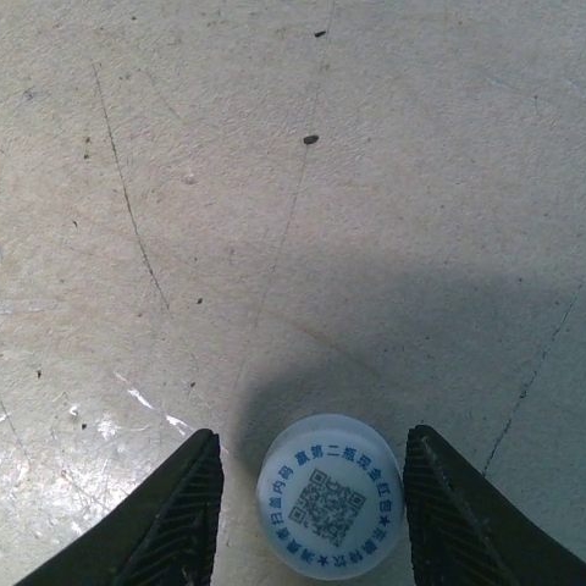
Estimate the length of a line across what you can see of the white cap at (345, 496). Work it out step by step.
Real size ~ 2.8 cm
Opposite edges: (256, 496), (402, 496)
Size in the image = 402 - 256 = 146 px
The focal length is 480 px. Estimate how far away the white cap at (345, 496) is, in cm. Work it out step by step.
Distance = focal length * real size / size in the image = 480 * 2.8 / 146 = 9.2 cm
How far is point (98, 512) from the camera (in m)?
0.107
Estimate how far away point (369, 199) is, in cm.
10.6
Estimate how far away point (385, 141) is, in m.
0.106
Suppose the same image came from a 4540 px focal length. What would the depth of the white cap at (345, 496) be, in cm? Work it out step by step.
Distance = focal length * real size / size in the image = 4540 * 2.8 / 146 = 87.1 cm
